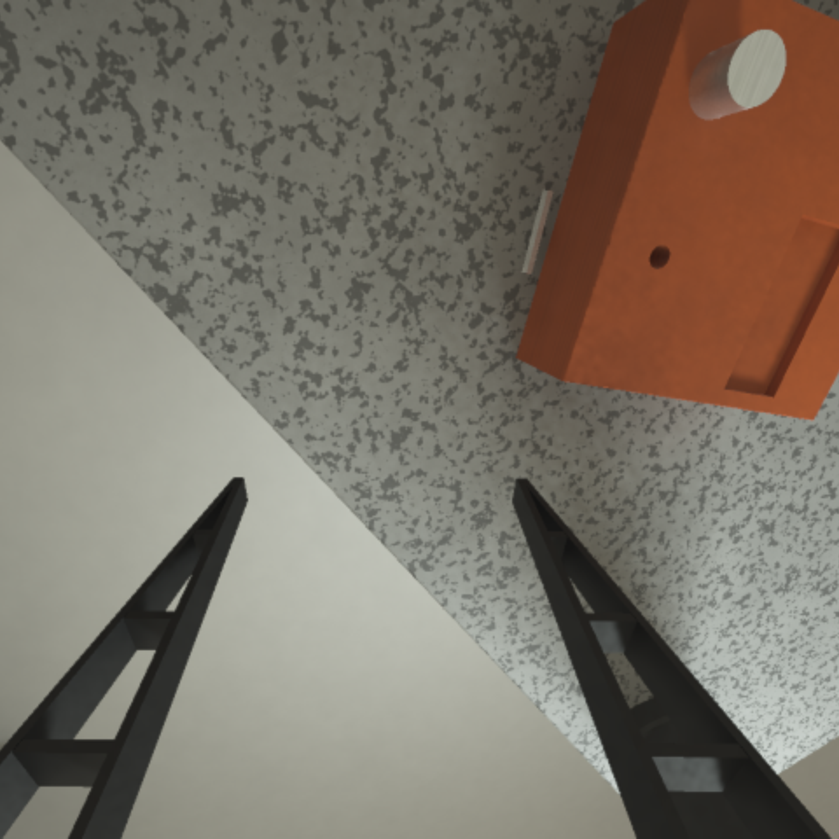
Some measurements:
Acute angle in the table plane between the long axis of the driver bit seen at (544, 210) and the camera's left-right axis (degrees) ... 78
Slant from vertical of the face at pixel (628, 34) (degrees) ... 0
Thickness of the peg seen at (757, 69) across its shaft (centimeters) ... 2.5
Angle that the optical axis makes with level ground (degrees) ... 64
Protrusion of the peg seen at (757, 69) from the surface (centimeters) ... 1.9
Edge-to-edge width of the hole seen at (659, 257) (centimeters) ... 1.1
